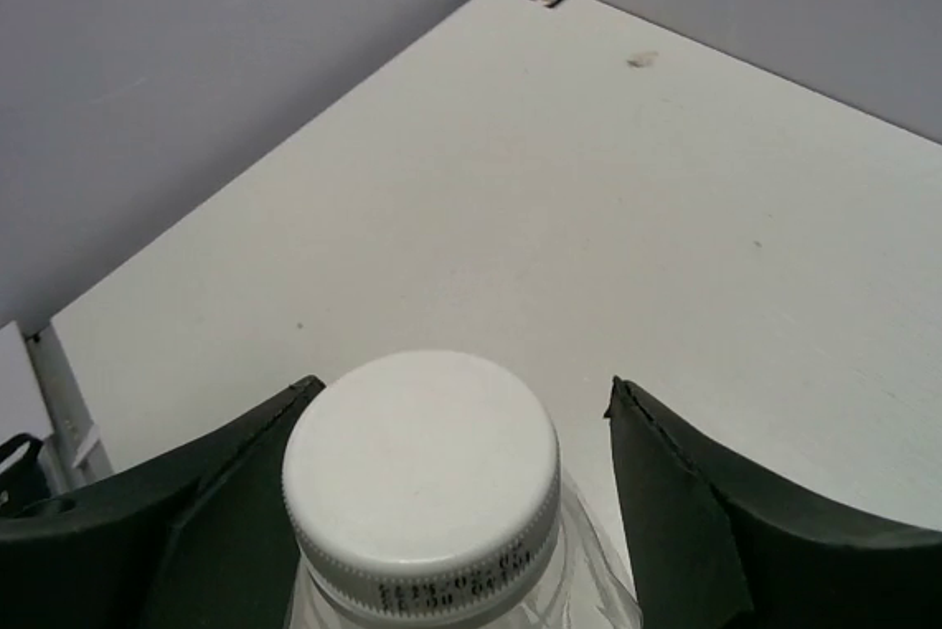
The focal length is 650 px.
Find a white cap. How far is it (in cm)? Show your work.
Pixel: (438, 510)
Edges: (297, 535), (557, 448)
Size in the image = √((557 - 297)² + (535 - 448)²) = 274 px
True size ≈ 4.0 cm
Distance from the camera = focal length · true size / size in the image = 650 · 4.0 / 274 = 9.5 cm
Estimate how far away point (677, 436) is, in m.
0.108
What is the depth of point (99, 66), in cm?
63.6
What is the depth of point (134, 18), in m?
0.631
